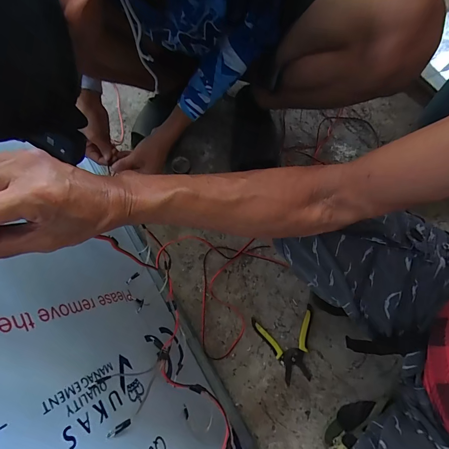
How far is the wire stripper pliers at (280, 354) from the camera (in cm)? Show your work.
Opposite edges: (308, 303), (308, 380)
Actual size across the line of sight ≈ 17.2 cm
Apparent size = 380 - 303 = 77 px
Focal length ≈ 290 px
Distance = focal length × actual size / apparent size = 290 × 17.2 / 77 = 64.8 cm
